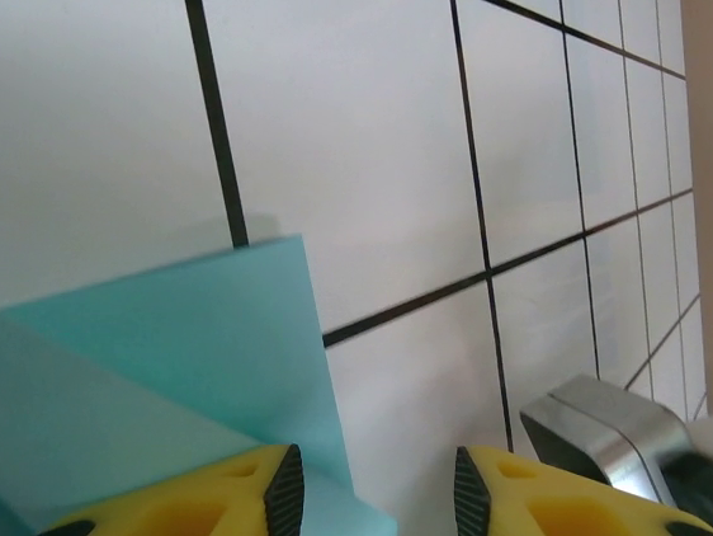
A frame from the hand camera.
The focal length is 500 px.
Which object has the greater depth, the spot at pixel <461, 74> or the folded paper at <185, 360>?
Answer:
The spot at pixel <461, 74> is further away.
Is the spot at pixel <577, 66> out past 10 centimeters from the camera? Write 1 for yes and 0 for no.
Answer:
1
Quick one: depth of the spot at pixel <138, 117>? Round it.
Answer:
The camera is 9 centimeters from the spot at pixel <138, 117>.
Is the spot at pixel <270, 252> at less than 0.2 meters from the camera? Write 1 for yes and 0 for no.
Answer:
1
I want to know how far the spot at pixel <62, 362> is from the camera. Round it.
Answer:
Close to 7 centimeters.
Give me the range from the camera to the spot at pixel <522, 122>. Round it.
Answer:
Its depth is about 21 centimeters.
